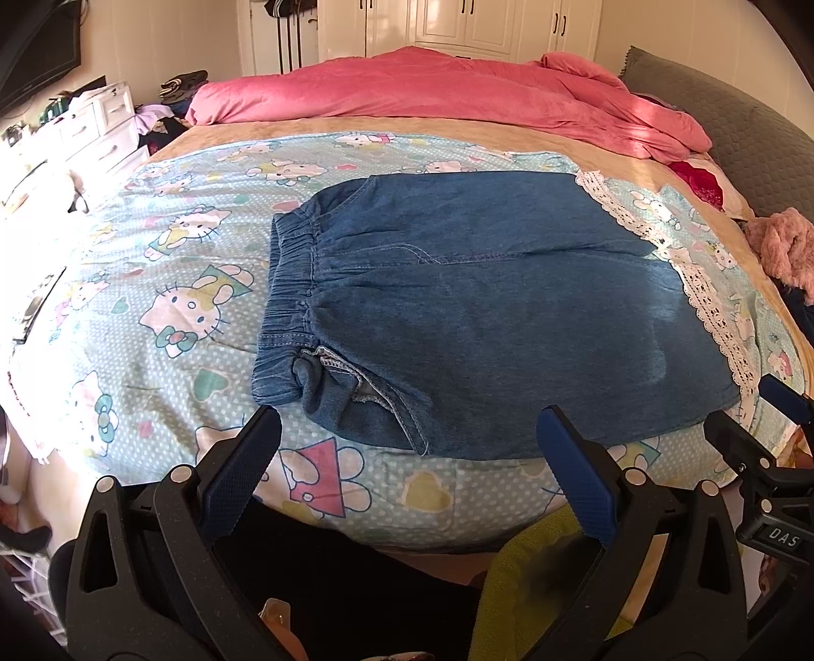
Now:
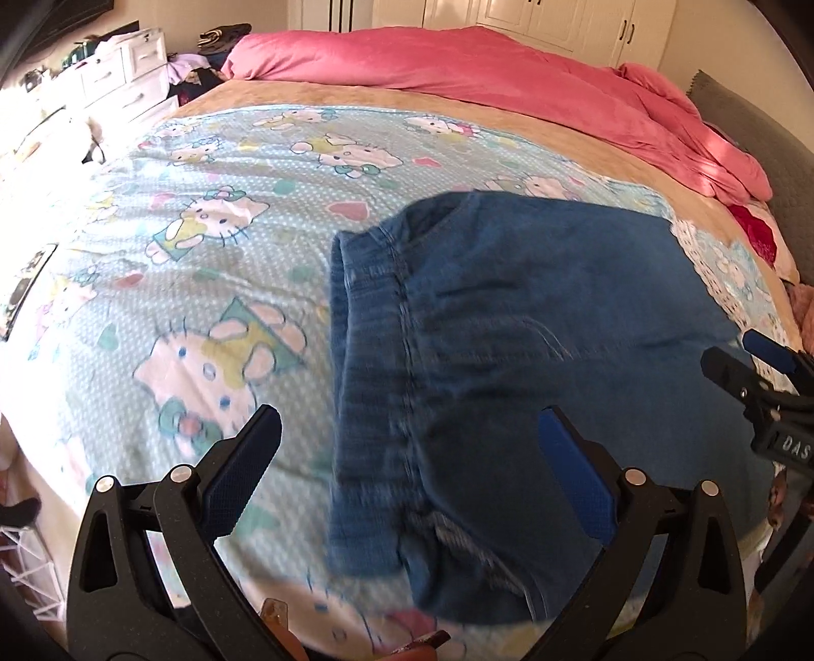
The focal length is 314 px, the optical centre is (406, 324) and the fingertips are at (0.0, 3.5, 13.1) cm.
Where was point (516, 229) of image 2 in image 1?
[405, 197]
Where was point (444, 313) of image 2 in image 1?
[337, 247]
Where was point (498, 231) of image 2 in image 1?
[388, 199]
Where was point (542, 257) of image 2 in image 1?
[423, 210]
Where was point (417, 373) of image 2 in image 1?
[316, 278]
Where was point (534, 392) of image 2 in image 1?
[405, 285]
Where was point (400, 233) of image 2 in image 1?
[314, 209]
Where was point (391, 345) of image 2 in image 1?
[302, 267]
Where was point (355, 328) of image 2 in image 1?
[281, 263]
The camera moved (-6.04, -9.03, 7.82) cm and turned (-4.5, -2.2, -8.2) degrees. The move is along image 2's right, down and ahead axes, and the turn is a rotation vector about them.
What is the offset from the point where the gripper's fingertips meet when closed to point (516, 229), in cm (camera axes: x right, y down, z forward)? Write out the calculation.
Match in image 1: (405, 197)
Lens distortion: too large to triangulate
Estimated depth ≈ 25.0 cm
Right of the camera ≈ 9.5 cm
Down from the camera ≈ -8.2 cm
Offset = (right, down, depth) - fingertips = (9.5, -8.2, 25.0) - (0.0, 3.5, 13.1) = (9.5, -11.7, 11.9) cm
Would the fingertips close on that exact spot? no
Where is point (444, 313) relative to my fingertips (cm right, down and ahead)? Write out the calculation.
Match in image 1: (337, 247)
Lens distortion: small
Corrected for the turn = (337, 247) rotated by (4.5, 2.2, 8.2) degrees = (362, 213)
Parallax in y = 213 - 313 = -100 px
Pixels from centre = 213 - 324 = -111 px
Depth = (focal length · move down - pixels from centre · move ahead) / parallax = (314 · (-9.03) - (-111) · 7.82) / (-100) = (-2835.42 - (-868.02)) / (-100) = -1967.4 / (-100) = 19.7 cm
Right of the camera = (x - centre x) · depth / focal length = (444 - 406) · 19.7 / 314 = 2.4 cm
Down from the camera = (y - centre y) · depth / focal length = (313 - 324) · 19.7 / 314 = -0.7 cm
Offset = (right, down, depth) - fingertips = (2.4, -0.7, 19.7) - (0.0, 3.5, 13.1) = (2.4, -4.2, 6.6) cm
Would the fingertips close on that exact spot? no
